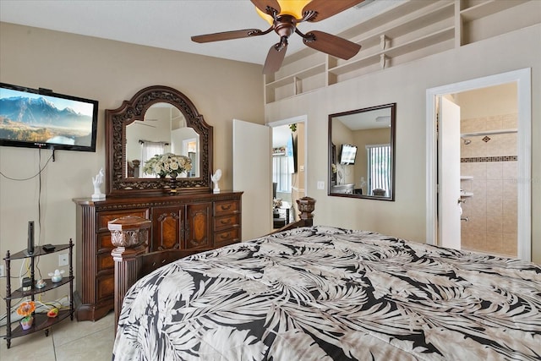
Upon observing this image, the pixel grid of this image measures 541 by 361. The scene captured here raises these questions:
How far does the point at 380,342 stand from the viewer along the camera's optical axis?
2.26 feet

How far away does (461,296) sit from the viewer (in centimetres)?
97

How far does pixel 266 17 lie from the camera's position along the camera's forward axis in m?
2.00

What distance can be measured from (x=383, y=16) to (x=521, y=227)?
2.27 metres

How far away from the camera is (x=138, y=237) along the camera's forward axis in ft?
4.24

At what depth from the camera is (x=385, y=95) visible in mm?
2977

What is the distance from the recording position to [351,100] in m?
3.28

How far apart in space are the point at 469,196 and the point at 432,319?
4.17 m

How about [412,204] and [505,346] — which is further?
[412,204]

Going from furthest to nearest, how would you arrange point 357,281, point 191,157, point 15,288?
point 191,157 → point 15,288 → point 357,281

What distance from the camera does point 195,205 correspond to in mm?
3123

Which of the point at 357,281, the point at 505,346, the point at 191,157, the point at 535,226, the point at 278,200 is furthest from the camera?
the point at 278,200

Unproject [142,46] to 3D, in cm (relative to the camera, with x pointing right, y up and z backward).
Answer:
(-146, 152, -327)

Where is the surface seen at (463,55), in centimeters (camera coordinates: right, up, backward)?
(164, 106, -243)

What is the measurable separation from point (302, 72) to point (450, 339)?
355 cm

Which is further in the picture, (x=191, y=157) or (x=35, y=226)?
(x=191, y=157)

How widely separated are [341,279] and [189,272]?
1.96ft

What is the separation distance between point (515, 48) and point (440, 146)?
886 mm

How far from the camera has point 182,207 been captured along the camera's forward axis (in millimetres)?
3016

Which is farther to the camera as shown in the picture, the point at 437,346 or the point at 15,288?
the point at 15,288

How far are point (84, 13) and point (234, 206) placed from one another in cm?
238

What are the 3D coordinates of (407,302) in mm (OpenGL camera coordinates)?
(439, -391, -921)

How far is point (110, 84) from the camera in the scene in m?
3.07
